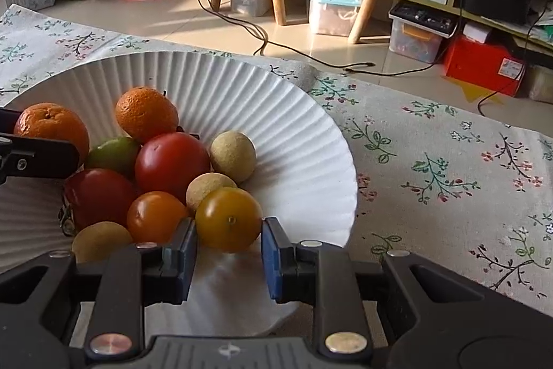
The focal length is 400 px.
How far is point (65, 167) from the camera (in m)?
0.173
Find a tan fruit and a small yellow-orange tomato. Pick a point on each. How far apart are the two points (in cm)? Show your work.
Tan fruit: at (100, 240), depth ≈ 15.8 cm
Small yellow-orange tomato: at (228, 218), depth ≈ 14.4 cm
Offset in the image plane ≈ 5.6 cm
Depth offset = 15.8 - 14.4 = 1.4 cm
Straight-line distance = sqrt(offset in the image plane^2 + depth offset^2) = sqrt(5.6^2 + 1.4^2) = 5.8 cm
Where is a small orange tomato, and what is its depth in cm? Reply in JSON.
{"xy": [156, 215], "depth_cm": 17.1}
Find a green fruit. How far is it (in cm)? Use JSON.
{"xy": [113, 154], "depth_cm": 20.7}
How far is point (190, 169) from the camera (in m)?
0.196
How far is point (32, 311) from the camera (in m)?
0.060
